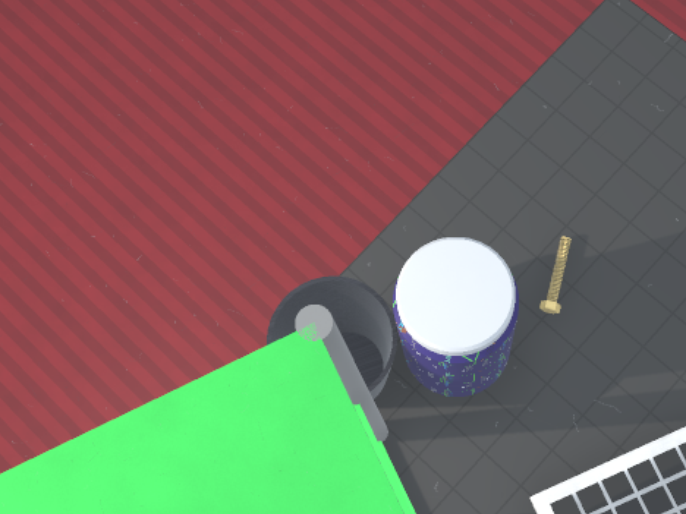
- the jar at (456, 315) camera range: 61.7 cm
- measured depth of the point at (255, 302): 157.3 cm
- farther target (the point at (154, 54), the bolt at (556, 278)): the point at (154, 54)
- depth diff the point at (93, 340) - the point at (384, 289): 80.2 cm
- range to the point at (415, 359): 67.1 cm
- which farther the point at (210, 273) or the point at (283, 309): the point at (210, 273)
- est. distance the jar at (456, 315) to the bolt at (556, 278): 16.7 cm
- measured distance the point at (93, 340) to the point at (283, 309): 96.0 cm
